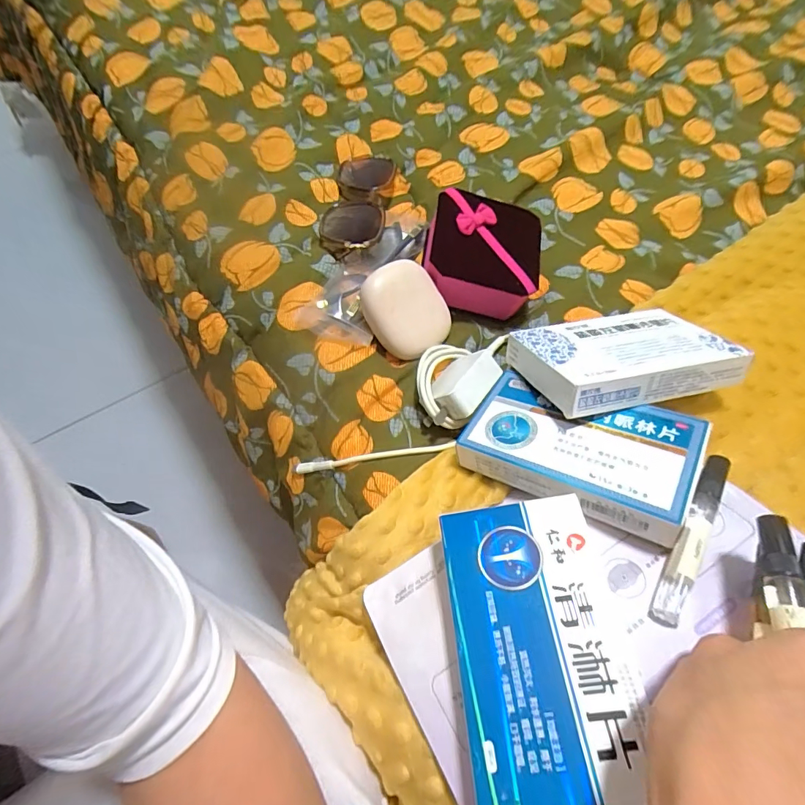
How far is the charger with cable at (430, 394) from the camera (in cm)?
34.2
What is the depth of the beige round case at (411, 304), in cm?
36.3
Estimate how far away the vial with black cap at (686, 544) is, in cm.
24.8
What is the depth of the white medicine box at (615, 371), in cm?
31.6
